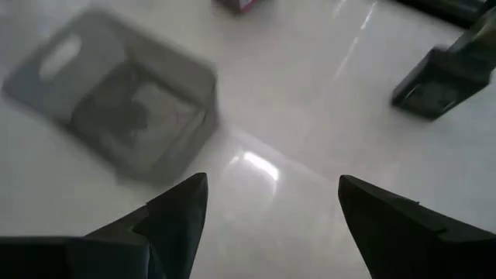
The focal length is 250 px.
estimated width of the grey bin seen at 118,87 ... 20.6cm
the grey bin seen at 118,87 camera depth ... 35.2cm
